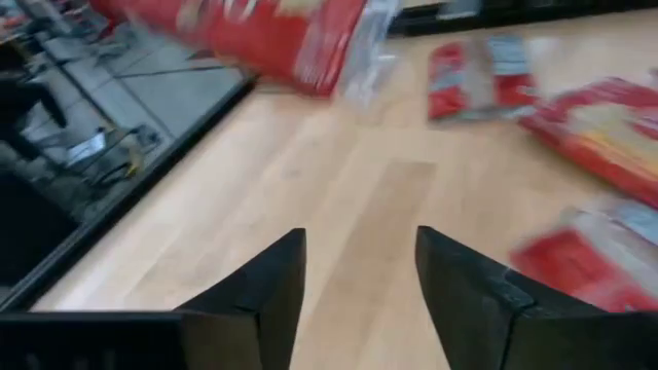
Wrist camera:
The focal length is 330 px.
Q: what depth is the point at 104,183 at
Report lengths in centimeters.
A: It's about 237.8 cm away.
Q: Find the real distance, not the image one, between the point at 284,226 and the point at 179,273. Report lengths in centimeters.
A: About 10.8 cm apart.
Q: in the picture how much farther away the point at 43,199 is than the point at 179,273
Report lengths in centimeters.
A: The point at 43,199 is 160.7 cm farther back.
Q: What's the range from the camera to the point at 261,194 in centimeters?
A: That's 35.7 cm.
Q: Estimate how far from the lens the point at 564,98 is. Report lengths in centimeters.
A: I'd estimate 29.4 cm.
